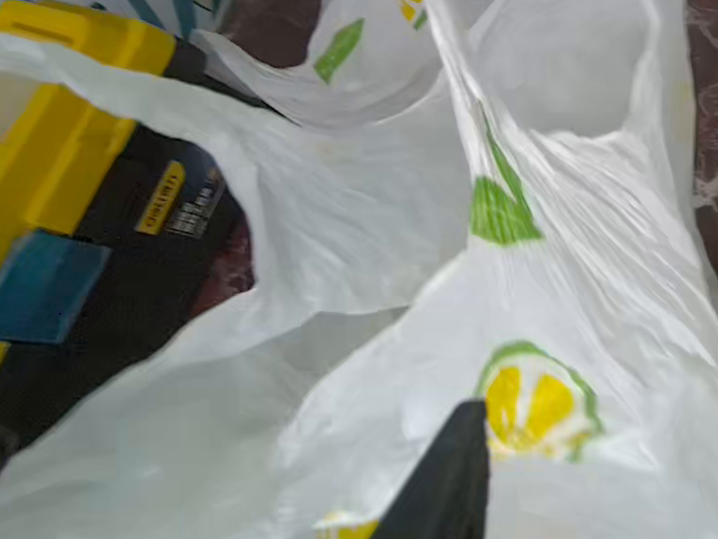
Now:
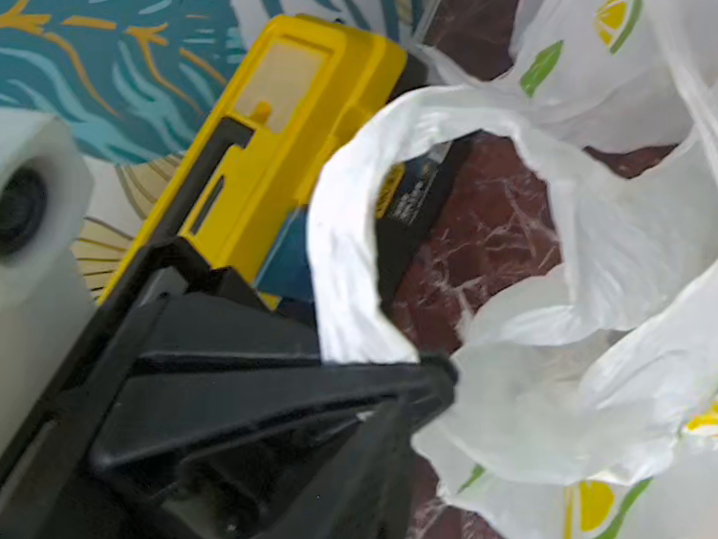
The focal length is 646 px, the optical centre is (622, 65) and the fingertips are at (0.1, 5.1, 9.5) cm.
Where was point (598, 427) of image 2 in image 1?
[322, 463]
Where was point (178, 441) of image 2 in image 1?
out of view
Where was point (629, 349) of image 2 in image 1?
[360, 365]
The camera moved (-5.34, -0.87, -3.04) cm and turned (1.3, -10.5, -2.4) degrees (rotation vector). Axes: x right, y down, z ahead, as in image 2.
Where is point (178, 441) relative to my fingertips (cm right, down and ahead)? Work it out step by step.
In image 1: out of view, so can't triangulate
Depth ≈ 15.7 cm
Right of the camera ≈ -10.8 cm
Down from the camera ≈ 8.5 cm
From the fingertips = (right, down, depth) - fingertips = (-10.8, 8.5, 15.7) - (0.1, 5.1, 9.5) = (-10.9, 3.4, 6.2) cm
Is that point where the fingertips would close? no
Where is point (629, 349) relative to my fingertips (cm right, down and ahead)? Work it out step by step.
In image 1: (360, 365)
Lens distortion: small
Without the rotation = (360, 365) rotated by (-1.3, 10.5, 2.4) degrees = (476, 357)
Parallax in x = 476 - 629 = -153 px
Pixels from centre = 476 - 622 = -146 px
Depth = (focal length × move right - pixels from centre × move ahead) / parallax = (646 × (-5.34) - (-146) × (-3.04)) / (-153) = (-3449.64 - 443.84) / (-153) = -3893.48 / (-153) = 25.4 cm
Right of the camera ≈ 0.3 cm
Down from the camera ≈ 10.4 cm
From the fingertips = (right, down, depth) - fingertips = (0.3, 10.4, 25.4) - (0.1, 5.1, 9.5) = (0.2, 5.3, 15.9) cm
Is that point where the fingertips would close? no
